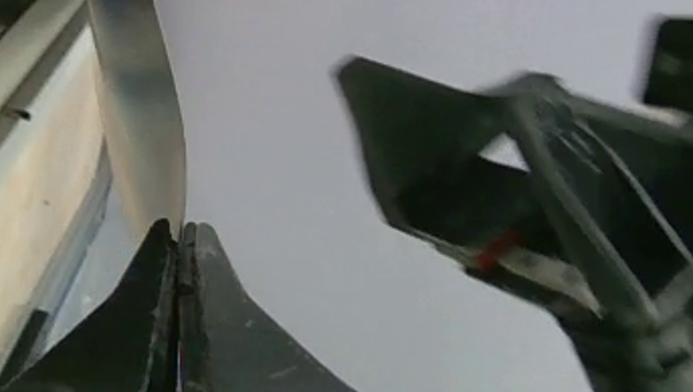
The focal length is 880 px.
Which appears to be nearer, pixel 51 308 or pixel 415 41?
pixel 51 308

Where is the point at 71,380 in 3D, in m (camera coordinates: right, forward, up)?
(-0.025, 0.079, -0.017)

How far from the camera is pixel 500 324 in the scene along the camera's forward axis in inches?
31.88

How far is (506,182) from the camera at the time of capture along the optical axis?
1.258 ft

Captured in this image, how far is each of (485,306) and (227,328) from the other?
2.364 ft

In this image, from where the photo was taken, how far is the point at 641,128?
0.291 metres

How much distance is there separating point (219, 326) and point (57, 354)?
1.8cm

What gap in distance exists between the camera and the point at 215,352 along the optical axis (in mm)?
89

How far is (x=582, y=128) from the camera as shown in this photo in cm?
27.9

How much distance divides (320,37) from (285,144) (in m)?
0.097

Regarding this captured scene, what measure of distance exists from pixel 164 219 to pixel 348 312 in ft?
2.200

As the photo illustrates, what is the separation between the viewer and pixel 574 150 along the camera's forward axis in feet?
0.919

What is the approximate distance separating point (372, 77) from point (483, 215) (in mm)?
73

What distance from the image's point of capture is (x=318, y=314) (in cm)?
80.6

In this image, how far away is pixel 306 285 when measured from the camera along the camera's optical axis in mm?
791

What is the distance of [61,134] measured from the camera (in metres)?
0.466

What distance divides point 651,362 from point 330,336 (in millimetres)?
487

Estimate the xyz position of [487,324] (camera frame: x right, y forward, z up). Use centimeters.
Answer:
(11.8, 81.0, -11.1)

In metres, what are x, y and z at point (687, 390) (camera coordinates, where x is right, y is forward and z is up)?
(0.124, 0.358, -0.071)
